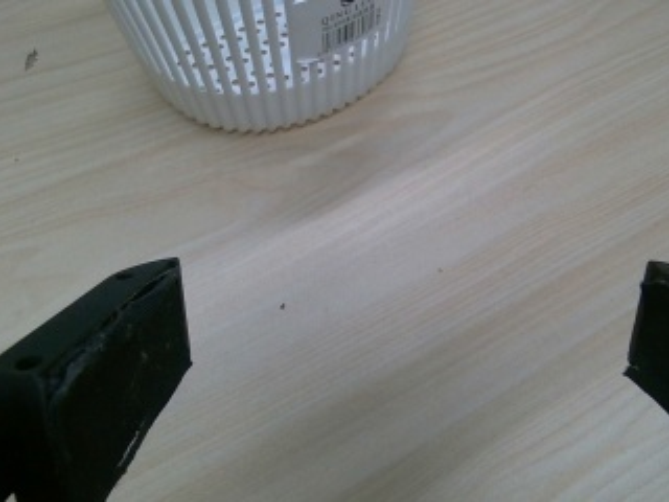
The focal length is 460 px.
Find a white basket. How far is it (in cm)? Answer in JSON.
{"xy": [270, 88], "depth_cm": 20.6}
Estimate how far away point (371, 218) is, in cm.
21.7
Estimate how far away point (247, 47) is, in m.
0.186
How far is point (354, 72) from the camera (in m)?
0.220
